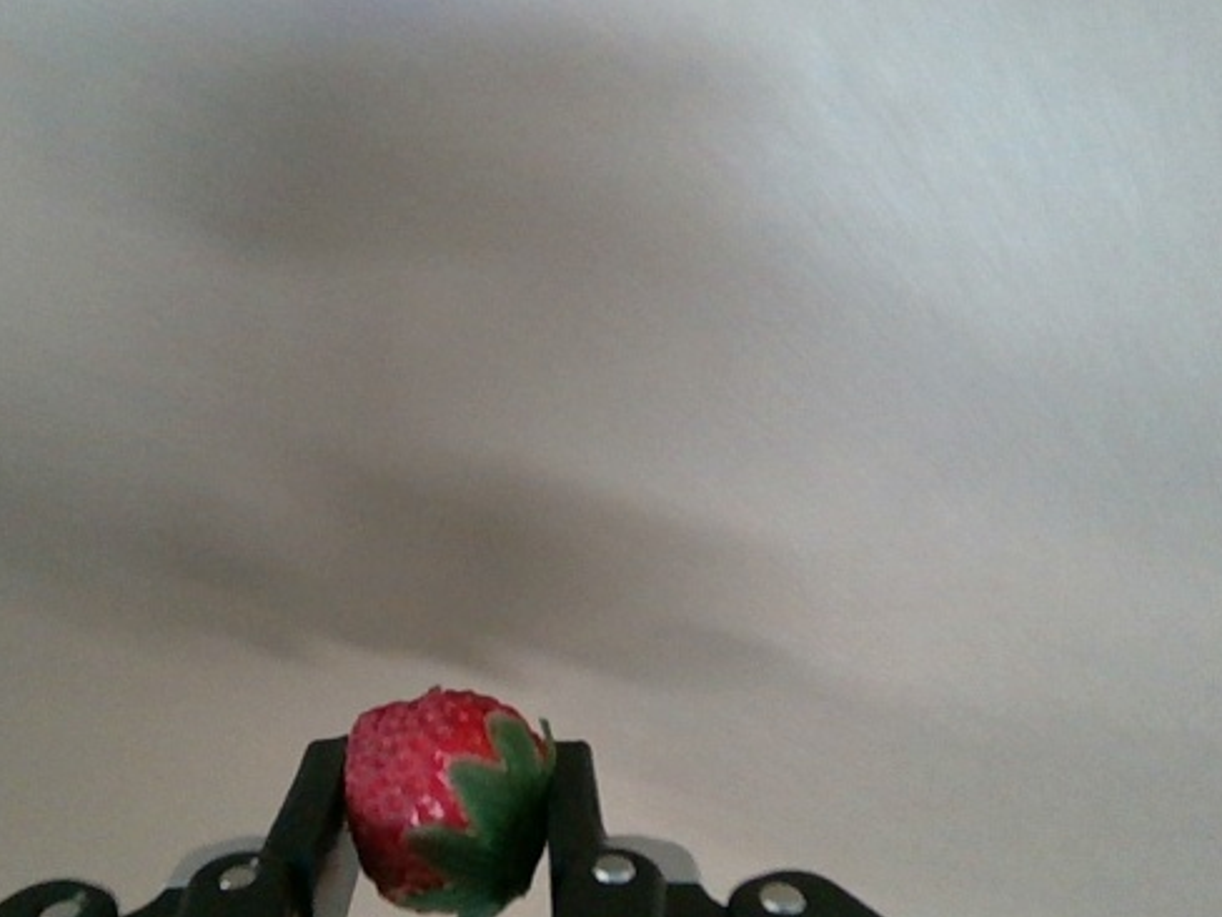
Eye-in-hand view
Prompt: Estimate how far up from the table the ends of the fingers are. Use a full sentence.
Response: To bring its tips level with the table, the hand must descend 4 cm.

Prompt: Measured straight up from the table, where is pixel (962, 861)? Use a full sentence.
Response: Pixel (962, 861) is 0 cm above the table.

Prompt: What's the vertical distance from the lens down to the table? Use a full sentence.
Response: The lens's height over the table is 17 cm.

